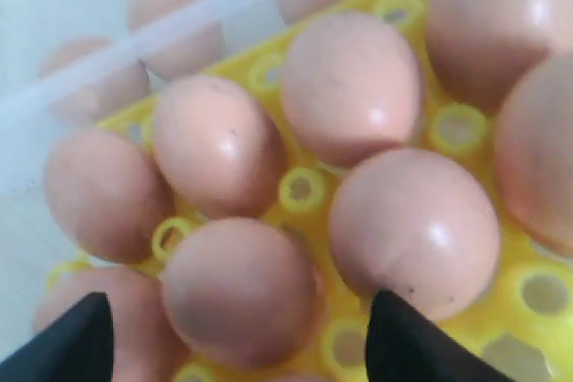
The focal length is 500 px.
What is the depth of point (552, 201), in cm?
11.6
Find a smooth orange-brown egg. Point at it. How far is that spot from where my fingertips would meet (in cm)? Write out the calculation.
Where the fingertips would meet: at (240, 327), depth: about 12.0 cm
Smooth orange-brown egg: at (239, 292), depth: about 12.7 cm
Forward = object depth - fingertip depth = 12.7 - 12.0 = 0.7 cm
Right of the fingertips: about 0.0 cm
Down from the fingertips: about -0.7 cm
Total distance = sqrt(forward^2 + right^2 + down^2) = sqrt(0.7^2 + 0.0^2 + (-0.7)^2) = 1.0 cm
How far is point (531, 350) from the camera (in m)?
0.12
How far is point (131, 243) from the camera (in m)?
0.18
